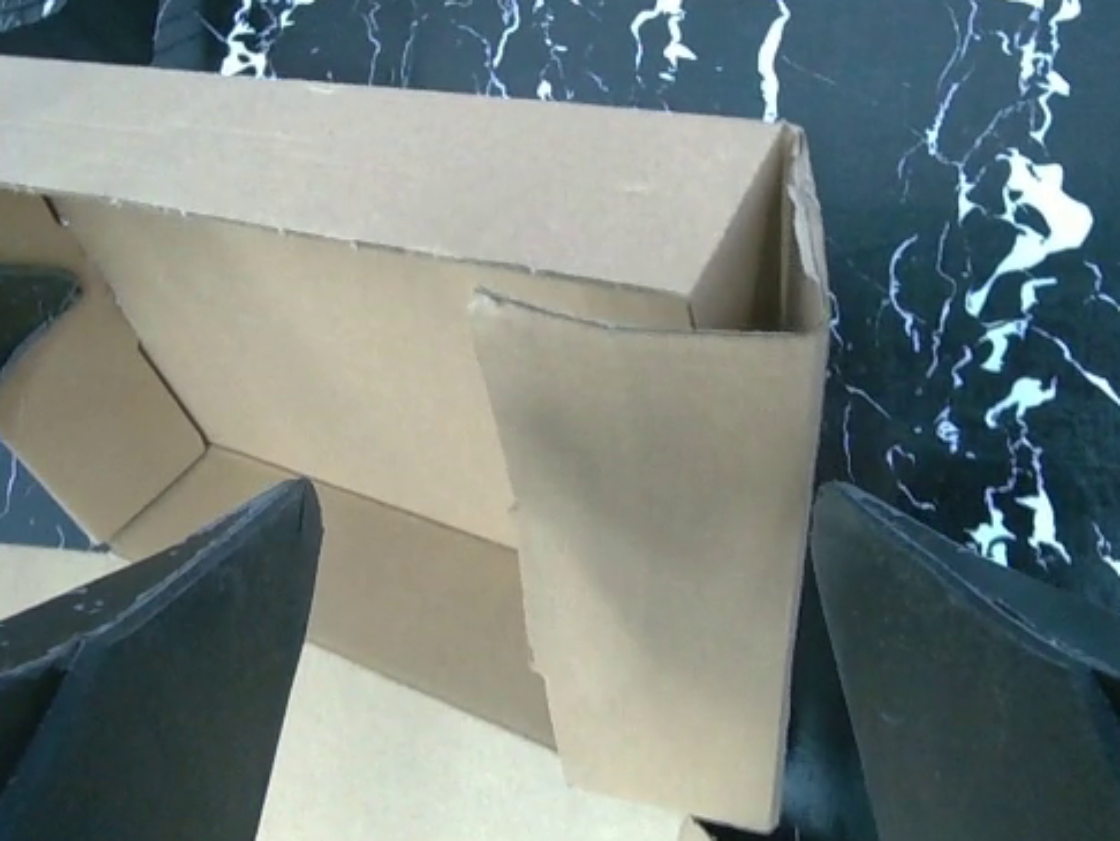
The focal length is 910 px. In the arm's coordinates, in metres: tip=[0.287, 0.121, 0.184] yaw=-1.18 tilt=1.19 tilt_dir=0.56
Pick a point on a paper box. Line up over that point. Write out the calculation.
Paper box: pixel (521, 323)
Going straight down, the gripper lands at: (607, 519)
Offset right in the image: about -0.002 m
Offset up in the image: about 0.028 m
Image right, in the arm's axes = (cos(yaw), sin(yaw)) = (cos(-1.18), sin(-1.18)) = (0.381, -0.925)
Image up, in the arm's axes = (-sin(yaw), cos(yaw)) = (0.925, 0.381)
Move = offset right * image right + offset up * image up = -0.002 * (0.381, -0.925) + 0.028 * (0.925, 0.381) = (0.025, 0.013) m
Target = tip + move = (0.287, 0.121) + (0.025, 0.013) = (0.312, 0.134) m
Length of the move = sqrt(0.025^2 + 0.013^2) = 0.028 m
Lined up before moving (within 0.02 m)? 0.028 >= 0.02, so no
